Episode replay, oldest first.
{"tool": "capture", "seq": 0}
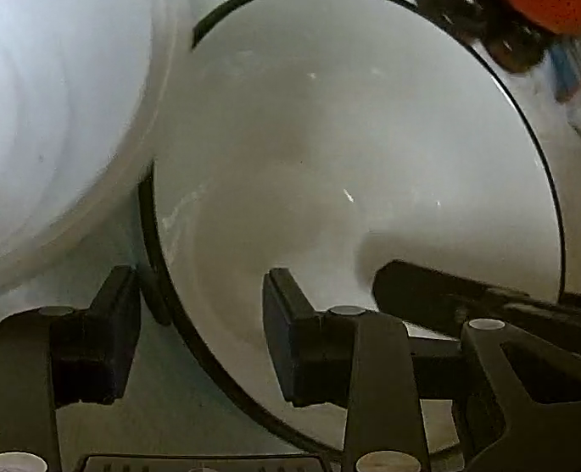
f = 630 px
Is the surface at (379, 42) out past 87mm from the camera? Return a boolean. True
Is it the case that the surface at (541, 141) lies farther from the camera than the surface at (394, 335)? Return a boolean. True
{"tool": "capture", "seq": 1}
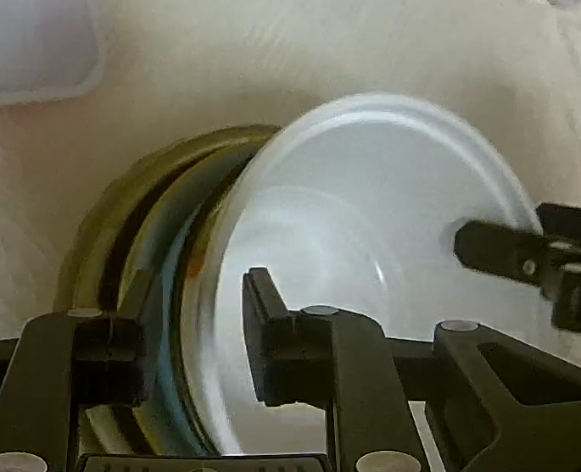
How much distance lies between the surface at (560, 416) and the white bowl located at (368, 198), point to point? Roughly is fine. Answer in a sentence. As the crow flies, the surface at (560, 416) to the white bowl located at (368, 198) is 158mm.
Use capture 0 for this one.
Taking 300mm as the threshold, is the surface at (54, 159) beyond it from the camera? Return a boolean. False
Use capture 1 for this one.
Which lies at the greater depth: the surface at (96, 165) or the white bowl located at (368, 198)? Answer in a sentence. As for the surface at (96, 165) and the white bowl located at (368, 198), the farther away is the surface at (96, 165).
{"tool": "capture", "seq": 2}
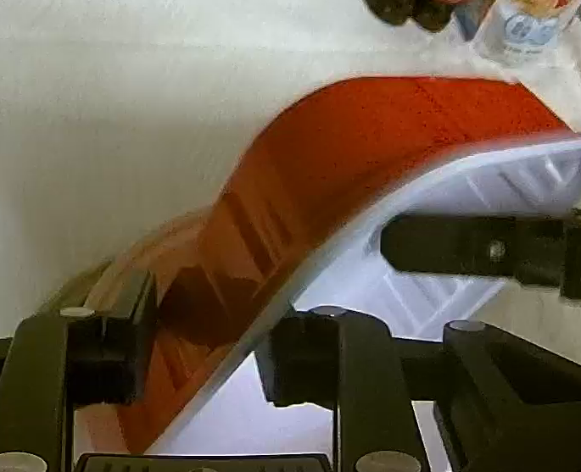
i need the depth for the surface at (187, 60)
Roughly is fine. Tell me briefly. Measured from the camera, the surface at (187, 60) is 400mm away.
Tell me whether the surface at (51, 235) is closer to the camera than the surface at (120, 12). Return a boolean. True
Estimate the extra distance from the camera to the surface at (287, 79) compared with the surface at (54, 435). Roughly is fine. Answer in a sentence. Along the optical axis, the surface at (287, 79) lies beyond the surface at (54, 435) by 366mm.
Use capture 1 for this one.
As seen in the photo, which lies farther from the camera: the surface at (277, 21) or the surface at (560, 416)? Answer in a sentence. Measured from the camera, the farther of the surface at (277, 21) and the surface at (560, 416) is the surface at (277, 21).
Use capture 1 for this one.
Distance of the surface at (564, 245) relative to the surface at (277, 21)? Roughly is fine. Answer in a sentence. A string stretched from the surface at (277, 21) to the surface at (564, 245) would measure 231mm.
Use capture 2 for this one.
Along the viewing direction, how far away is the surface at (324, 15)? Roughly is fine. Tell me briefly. The surface at (324, 15) is at a depth of 476mm.
